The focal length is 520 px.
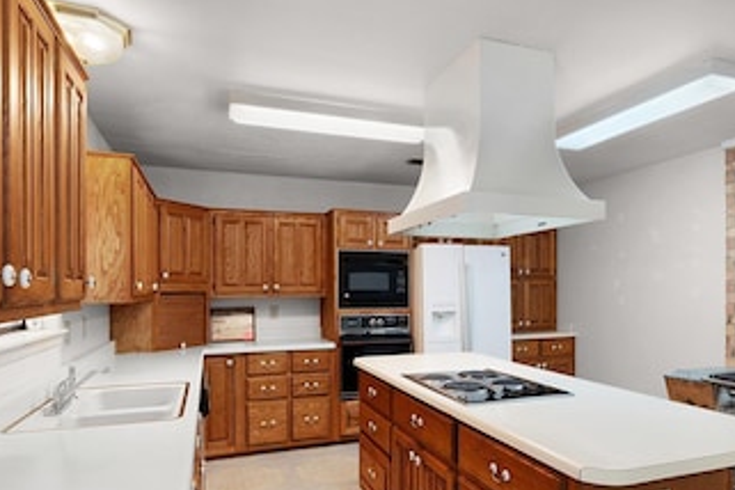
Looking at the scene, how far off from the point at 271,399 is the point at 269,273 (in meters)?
1.12

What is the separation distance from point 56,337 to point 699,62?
3.39 metres

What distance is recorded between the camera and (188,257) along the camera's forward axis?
14.2 feet

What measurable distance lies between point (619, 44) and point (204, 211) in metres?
3.41

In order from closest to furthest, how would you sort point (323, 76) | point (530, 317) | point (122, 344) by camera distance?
point (323, 76) → point (122, 344) → point (530, 317)

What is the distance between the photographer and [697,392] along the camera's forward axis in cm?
292

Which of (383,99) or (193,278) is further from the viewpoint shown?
(193,278)

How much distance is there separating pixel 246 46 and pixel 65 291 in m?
1.44

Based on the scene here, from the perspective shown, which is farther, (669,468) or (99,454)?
(99,454)

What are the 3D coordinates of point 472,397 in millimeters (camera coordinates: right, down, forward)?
(453, 649, 2080)

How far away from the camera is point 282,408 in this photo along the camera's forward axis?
4.42 metres

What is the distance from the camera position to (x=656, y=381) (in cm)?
426

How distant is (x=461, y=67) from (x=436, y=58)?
5.3 inches

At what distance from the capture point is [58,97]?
5.44ft

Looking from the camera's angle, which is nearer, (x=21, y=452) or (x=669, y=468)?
(x=669, y=468)

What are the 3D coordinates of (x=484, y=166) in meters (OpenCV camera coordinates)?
(0.54, -0.33, 2.33)

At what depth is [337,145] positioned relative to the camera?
400 cm

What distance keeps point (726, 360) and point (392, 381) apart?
2.79 metres

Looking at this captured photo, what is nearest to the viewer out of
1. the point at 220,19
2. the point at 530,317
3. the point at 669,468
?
the point at 669,468

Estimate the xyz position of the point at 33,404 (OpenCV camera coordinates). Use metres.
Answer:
(-1.40, 0.70, 2.28)

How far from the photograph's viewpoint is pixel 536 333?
5411 mm

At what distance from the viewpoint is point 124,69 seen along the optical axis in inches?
111

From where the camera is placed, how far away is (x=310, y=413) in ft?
14.7
